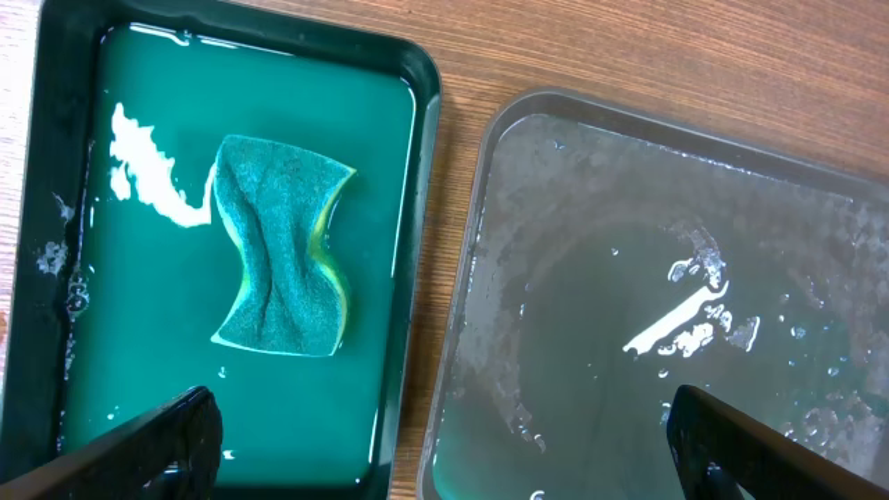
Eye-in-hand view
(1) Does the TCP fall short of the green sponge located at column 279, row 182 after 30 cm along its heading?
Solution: no
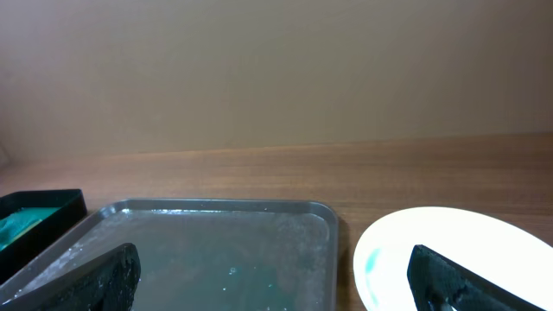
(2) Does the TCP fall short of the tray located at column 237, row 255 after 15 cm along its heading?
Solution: yes
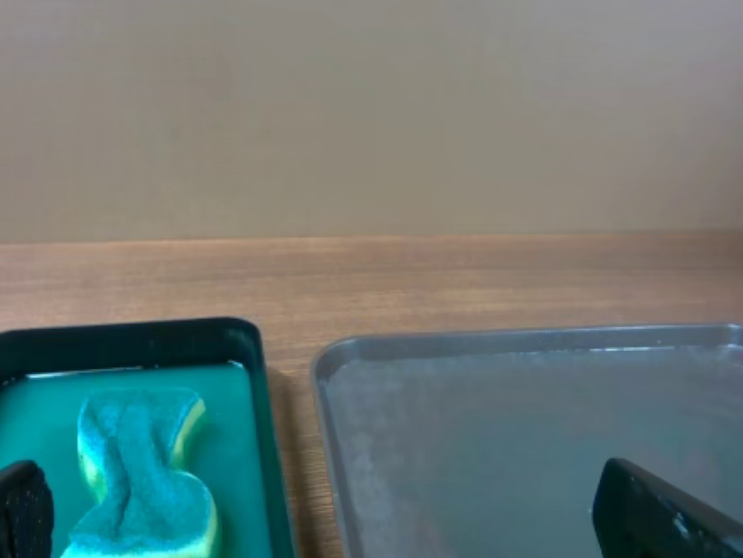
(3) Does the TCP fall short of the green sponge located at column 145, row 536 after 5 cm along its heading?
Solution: yes
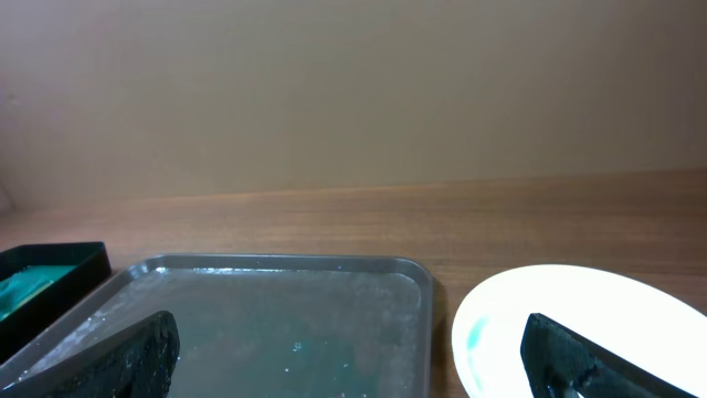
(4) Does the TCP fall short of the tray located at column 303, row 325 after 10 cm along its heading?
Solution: yes
